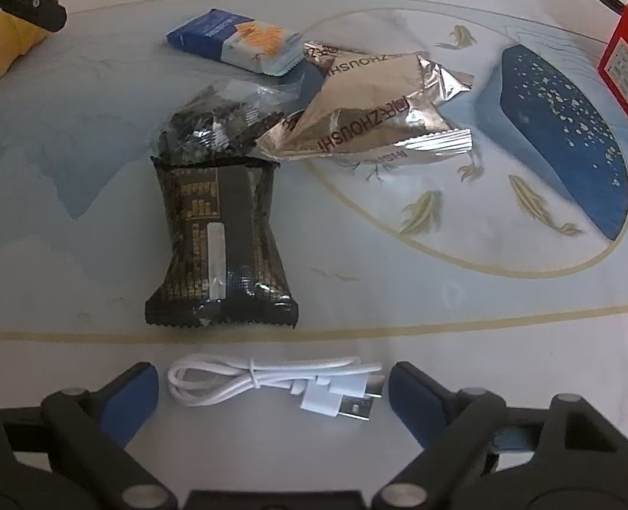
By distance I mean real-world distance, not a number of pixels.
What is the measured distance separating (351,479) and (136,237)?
0.437ft

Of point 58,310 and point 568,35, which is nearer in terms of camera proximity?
point 58,310

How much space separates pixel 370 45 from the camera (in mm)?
271

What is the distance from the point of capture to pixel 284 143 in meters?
0.189

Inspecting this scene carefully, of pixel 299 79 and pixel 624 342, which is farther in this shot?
pixel 299 79

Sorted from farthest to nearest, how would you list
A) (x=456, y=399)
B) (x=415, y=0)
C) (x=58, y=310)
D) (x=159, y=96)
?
(x=415, y=0) > (x=159, y=96) > (x=58, y=310) > (x=456, y=399)

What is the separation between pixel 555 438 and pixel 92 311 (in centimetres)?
16.5

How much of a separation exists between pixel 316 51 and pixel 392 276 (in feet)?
0.450

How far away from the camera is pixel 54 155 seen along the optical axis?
20.5 cm

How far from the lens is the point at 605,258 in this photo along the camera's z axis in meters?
0.197

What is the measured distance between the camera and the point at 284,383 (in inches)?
5.91

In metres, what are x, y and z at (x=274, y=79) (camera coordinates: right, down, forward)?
(-0.022, -0.103, 0.239)

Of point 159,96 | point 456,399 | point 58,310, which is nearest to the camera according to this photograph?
point 456,399

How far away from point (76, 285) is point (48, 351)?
0.031 meters

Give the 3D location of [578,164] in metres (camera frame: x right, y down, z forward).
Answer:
(0.165, -0.057, 0.230)

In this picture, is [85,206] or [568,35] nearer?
[85,206]

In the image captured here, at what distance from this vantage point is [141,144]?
8.29 inches

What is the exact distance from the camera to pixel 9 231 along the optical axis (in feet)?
0.576

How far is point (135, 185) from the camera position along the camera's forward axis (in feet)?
0.643

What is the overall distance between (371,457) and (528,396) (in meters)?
0.071

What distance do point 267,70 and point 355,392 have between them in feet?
0.601

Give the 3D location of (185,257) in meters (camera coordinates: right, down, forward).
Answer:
(-0.046, 0.001, 0.151)

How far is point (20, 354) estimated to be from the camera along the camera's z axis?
0.145 metres
